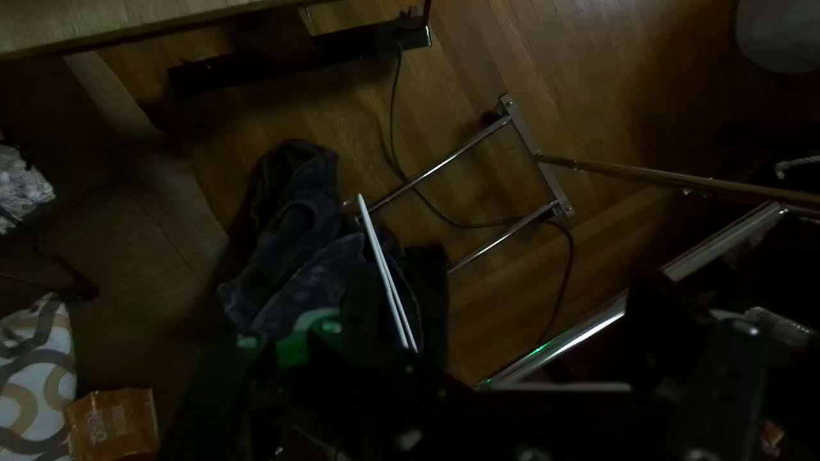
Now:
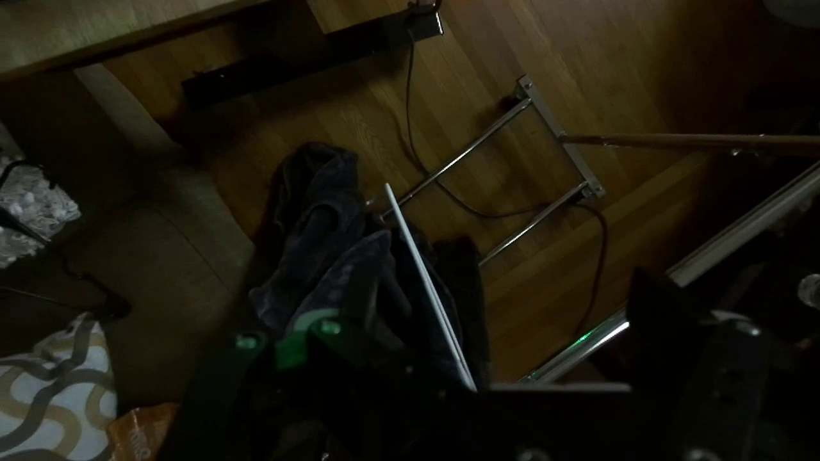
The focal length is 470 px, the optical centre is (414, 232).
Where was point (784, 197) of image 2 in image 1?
[720, 239]
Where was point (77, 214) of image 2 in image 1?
[51, 196]
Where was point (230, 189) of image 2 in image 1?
[209, 178]
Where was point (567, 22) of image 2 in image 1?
[551, 46]
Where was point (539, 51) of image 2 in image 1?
[523, 71]
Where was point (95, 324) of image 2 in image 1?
[60, 305]
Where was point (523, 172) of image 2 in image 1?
[498, 186]
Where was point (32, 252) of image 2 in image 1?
[2, 231]
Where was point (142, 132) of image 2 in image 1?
[123, 116]
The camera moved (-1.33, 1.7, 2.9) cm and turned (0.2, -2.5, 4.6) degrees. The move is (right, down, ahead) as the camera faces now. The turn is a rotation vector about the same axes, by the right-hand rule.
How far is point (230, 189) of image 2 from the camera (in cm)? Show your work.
Match in image 1: (209, 178)
Lens distortion: small
Without the rotation = (209, 178) rotated by (-0.2, 2.5, -4.6) degrees = (230, 196)
Shift in y = 196 − 189 = 7 px, too small to triangulate
Estimated depth ≈ 125.5 cm
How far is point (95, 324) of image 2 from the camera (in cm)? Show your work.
Match in image 1: (60, 305)
Lens distortion: small
Without the rotation = (60, 305) rotated by (-0.2, 2.5, -4.6) degrees = (98, 331)
Shift in y = 331 − 324 = 7 px, too small to triangulate
Estimated depth ≈ 79.3 cm
